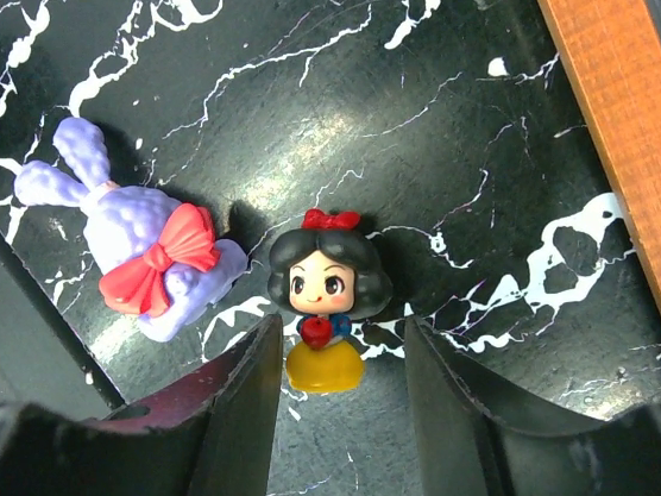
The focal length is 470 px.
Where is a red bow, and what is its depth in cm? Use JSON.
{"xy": [133, 289], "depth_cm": 14.7}
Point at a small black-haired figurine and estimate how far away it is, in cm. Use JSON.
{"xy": [328, 277], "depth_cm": 13.8}
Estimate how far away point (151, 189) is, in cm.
16.6
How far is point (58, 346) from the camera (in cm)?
20.3
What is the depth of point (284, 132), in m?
0.16
